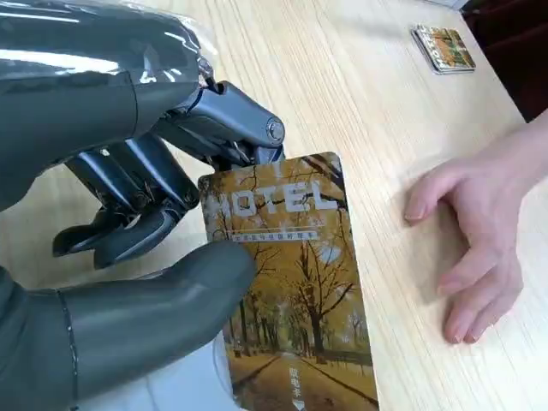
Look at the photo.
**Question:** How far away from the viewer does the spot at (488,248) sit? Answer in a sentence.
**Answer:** I'd estimate 0.267 metres.

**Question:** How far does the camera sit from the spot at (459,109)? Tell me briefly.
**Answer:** 0.391 metres from the camera.

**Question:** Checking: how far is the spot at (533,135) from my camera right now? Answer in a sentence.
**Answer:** It's about 0.326 metres away.

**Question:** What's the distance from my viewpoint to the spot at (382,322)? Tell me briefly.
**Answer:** 0.235 metres.

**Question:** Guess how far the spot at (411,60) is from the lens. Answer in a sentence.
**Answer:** I'd estimate 0.377 metres.

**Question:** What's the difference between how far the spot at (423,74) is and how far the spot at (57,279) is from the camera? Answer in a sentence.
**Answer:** The spot at (423,74) sits 0.218 metres further back.

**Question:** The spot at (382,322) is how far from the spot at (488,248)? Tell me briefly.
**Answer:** Just about 0.099 metres.

